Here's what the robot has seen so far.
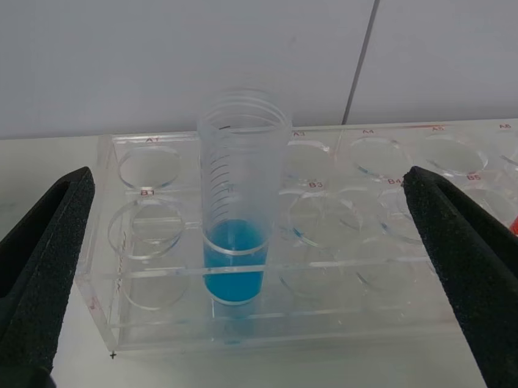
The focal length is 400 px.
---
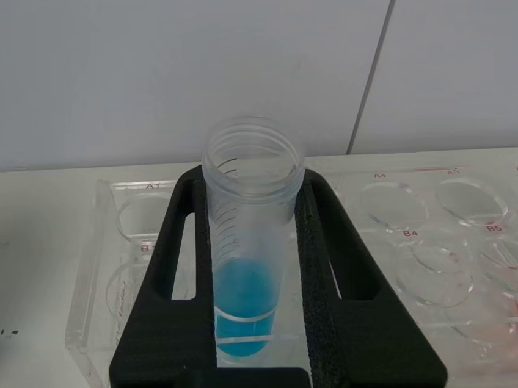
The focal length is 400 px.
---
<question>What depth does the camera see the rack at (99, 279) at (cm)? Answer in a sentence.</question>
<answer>The camera is 23.7 cm from the rack at (99, 279).</answer>
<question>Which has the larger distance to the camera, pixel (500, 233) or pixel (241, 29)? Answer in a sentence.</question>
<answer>Pixel (500, 233) is farther.</answer>
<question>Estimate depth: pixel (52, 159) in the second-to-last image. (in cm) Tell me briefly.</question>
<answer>Estimated at 29.6 cm.</answer>
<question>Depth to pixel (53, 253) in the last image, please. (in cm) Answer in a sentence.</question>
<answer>It's about 25.1 cm away.</answer>
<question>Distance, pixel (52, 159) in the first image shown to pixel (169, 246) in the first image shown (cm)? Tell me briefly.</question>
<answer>approx 16.2 cm</answer>
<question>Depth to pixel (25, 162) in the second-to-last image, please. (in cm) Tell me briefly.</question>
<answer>Depth: 29.0 cm.</answer>
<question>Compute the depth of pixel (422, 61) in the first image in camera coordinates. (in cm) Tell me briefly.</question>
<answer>Roughly 32.1 cm.</answer>
